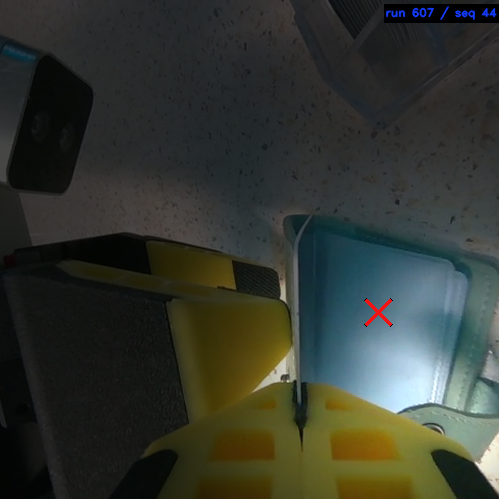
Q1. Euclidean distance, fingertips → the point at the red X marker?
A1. 2.9 inches

